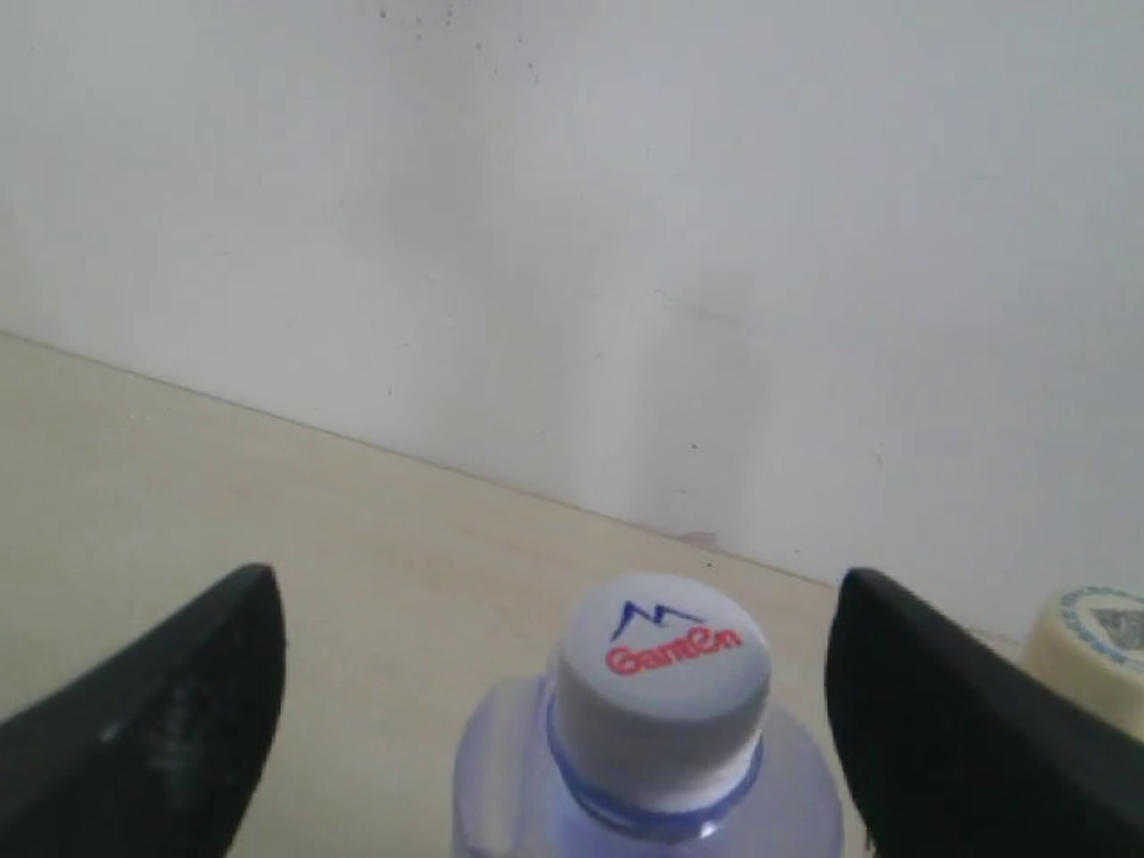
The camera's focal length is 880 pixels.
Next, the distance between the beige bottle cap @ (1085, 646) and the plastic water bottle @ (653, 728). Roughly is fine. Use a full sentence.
Measured in 3D, the distance from the beige bottle cap @ (1085, 646) to the plastic water bottle @ (653, 728) is 3 in.
